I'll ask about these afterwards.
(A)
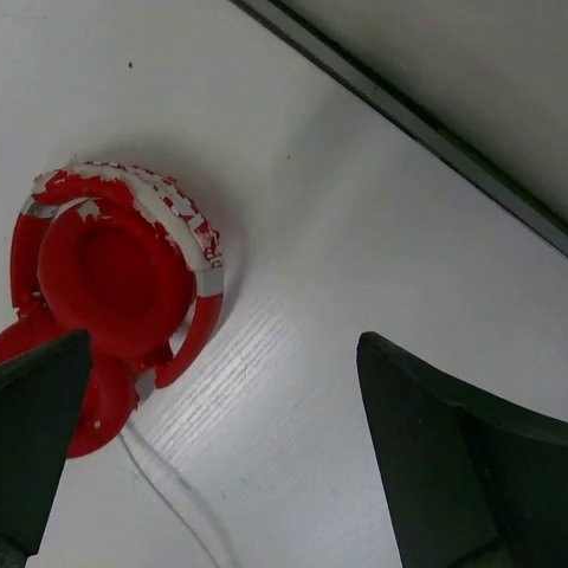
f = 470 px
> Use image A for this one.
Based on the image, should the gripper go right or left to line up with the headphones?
left
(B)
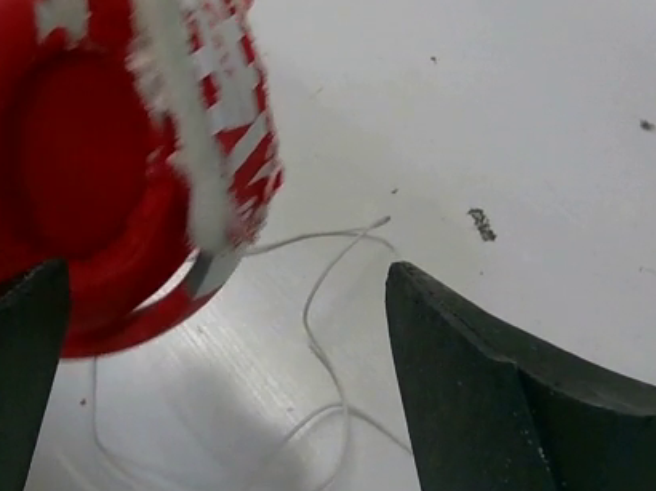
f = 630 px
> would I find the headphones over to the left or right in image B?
left
